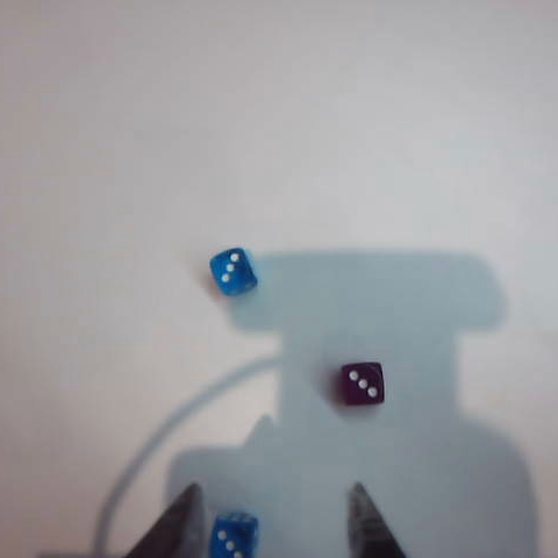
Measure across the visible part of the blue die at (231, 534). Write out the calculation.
Actual span ~ 1.3 cm
Opposite edges: (210, 534), (257, 534)
Span in pixels = 257 - 210 = 47 px
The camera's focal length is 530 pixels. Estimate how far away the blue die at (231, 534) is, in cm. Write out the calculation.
Distance = focal length * actual span / span in pixels = 530 * 1.3 / 47 = 14.7 cm
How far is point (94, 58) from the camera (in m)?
0.191
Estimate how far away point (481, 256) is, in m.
0.170
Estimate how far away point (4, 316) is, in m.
0.173
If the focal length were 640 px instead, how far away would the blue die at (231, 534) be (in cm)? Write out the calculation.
Distance = focal length * actual span / span in pixels = 640 * 1.3 / 47 = 17.7 cm
